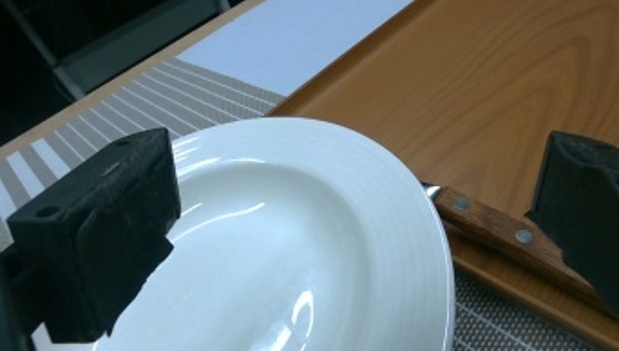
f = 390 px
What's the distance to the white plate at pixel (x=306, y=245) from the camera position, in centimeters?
19.2 cm
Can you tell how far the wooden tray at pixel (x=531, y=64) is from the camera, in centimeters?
24.7 cm
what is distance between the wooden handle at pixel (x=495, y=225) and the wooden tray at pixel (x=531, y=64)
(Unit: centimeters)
14.6 cm
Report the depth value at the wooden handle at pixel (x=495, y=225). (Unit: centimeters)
15.7 cm
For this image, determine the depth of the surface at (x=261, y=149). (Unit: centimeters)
21.8 cm
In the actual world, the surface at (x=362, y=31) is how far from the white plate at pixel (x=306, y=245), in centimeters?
24.2 cm
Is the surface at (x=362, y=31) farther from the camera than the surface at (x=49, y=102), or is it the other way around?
the surface at (x=49, y=102)
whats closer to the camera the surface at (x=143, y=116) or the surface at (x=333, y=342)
the surface at (x=333, y=342)
